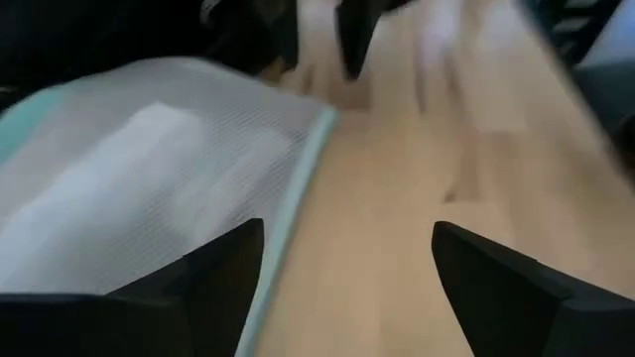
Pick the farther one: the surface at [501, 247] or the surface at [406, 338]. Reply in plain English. Comparing the surface at [406, 338] and the surface at [501, 247], the more distant object is the surface at [406, 338].
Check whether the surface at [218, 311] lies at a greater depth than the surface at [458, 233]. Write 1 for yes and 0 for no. 0
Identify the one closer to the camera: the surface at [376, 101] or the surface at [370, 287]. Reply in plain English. For the surface at [376, 101] versus the surface at [370, 287], closer to the camera is the surface at [370, 287].
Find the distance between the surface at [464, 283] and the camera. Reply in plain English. The z-distance from the camera to the surface at [464, 283] is 8.6 centimetres.
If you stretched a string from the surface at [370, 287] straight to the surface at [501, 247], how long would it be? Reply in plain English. Measured point to point, the surface at [370, 287] and the surface at [501, 247] are 13.3 centimetres apart.
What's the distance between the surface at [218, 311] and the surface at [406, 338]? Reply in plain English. As the crow flies, the surface at [218, 311] to the surface at [406, 338] is 15.0 centimetres.
